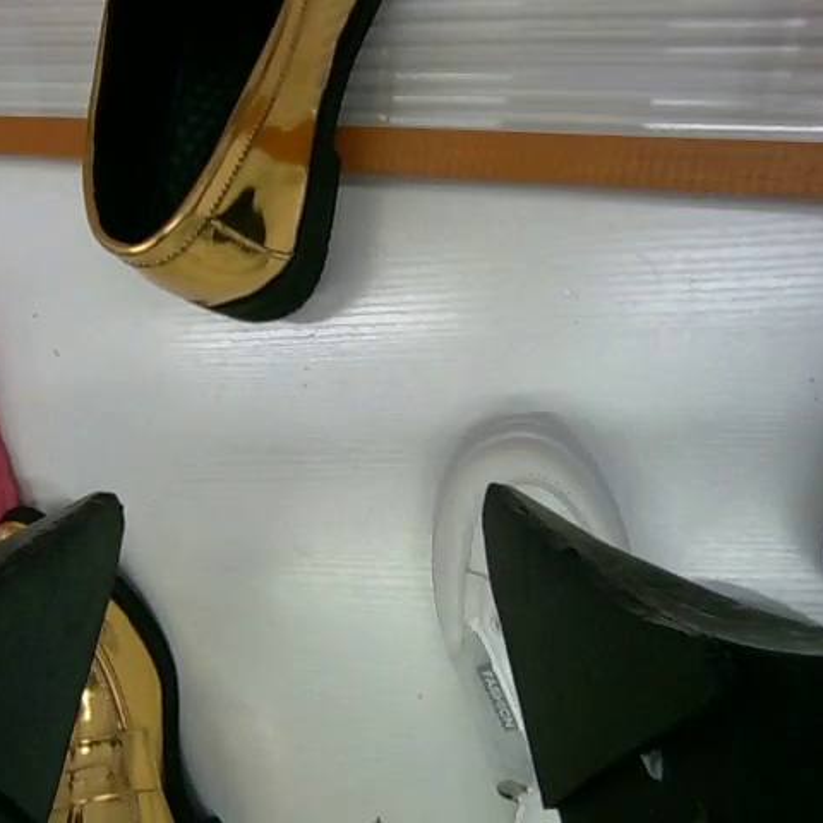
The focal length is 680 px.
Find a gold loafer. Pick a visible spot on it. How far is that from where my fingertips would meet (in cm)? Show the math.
Where the fingertips would meet: pixel (300, 504), depth ≈ 14.9 cm
Gold loafer: pixel (235, 230), depth ≈ 24.6 cm
Forward = object depth − fingertip depth = 24.6 − 14.9 = 9.7 cm
Right of the fingertips ≈ -2.7 cm
Down from the fingertips ≈ -8.6 cm
Distance = √(forward² + right² + down²) = √(9.7² + (-2.7)² + (-8.6)²) = 13.2 cm
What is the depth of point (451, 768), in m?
0.352
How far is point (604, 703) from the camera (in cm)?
8.7
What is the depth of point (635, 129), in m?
0.285
